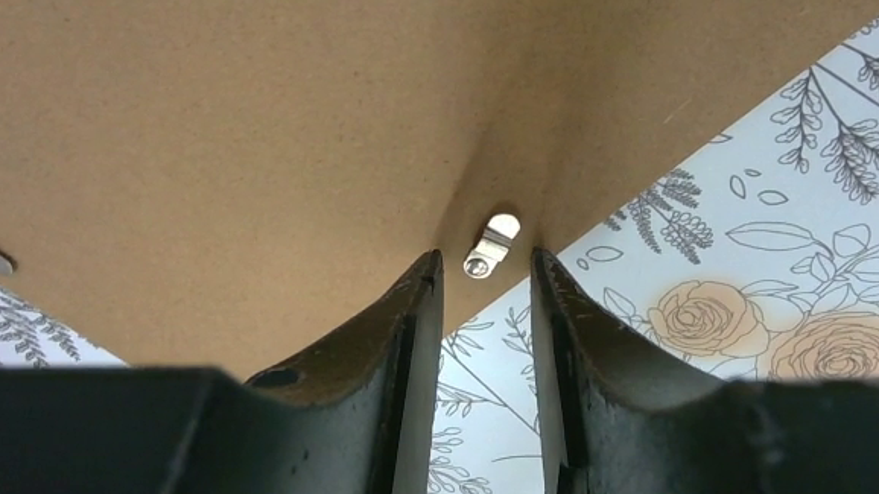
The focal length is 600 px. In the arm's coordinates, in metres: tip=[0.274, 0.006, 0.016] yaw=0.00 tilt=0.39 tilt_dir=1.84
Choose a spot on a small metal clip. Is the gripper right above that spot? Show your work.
Small metal clip: pixel (502, 227)
Spot straight below the gripper: (486, 258)
Gap right in the image ≈ 0.004 m
Gap up in the image ≈ 0.009 m
Image right, in the arm's axes = (cos(yaw), sin(yaw)) = (cos(0.00), sin(0.00)) = (1.000, 0.000)
Image up, in the arm's axes = (-sin(yaw), cos(yaw)) = (0.000, 1.000)
Move = gap right × image right + gap up × image up = 0.004 × (1.000, 0.000) + 0.009 × (0.000, 1.000) = (0.004, 0.009) m
Goal = tip + move = (0.274, 0.006) + (0.004, 0.009) = (0.278, 0.015) m
Distance to move = √(0.004² + 0.009²) = 0.010 m
Lined up (within 0.02 m)? 0.010 < 0.02, so yes
